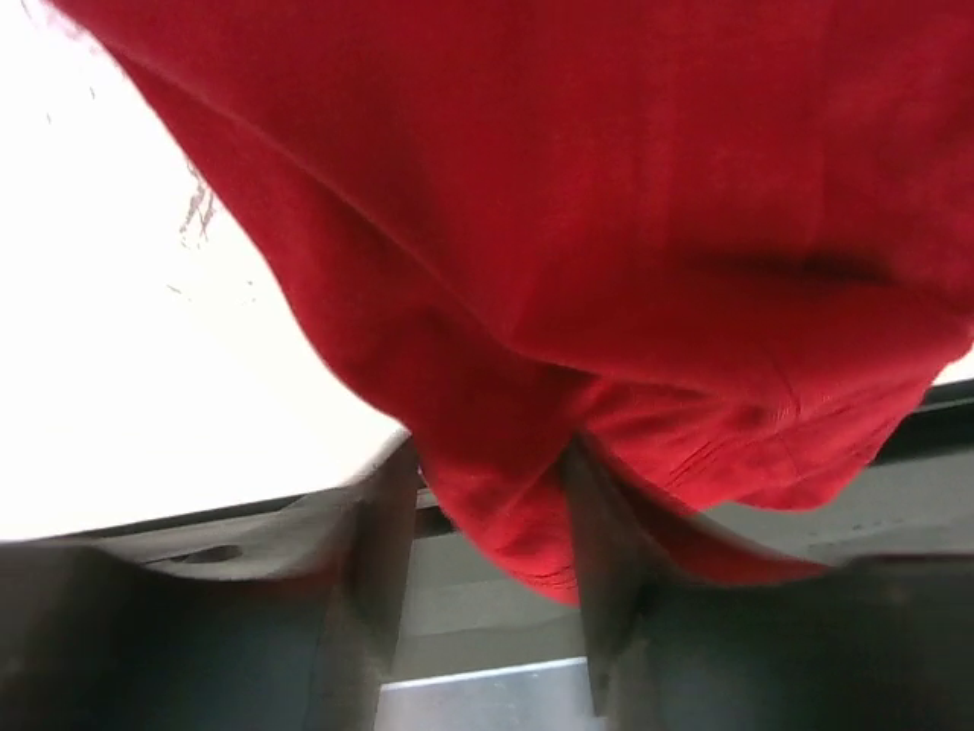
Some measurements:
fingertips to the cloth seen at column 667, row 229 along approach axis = 1.1cm
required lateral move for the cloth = right
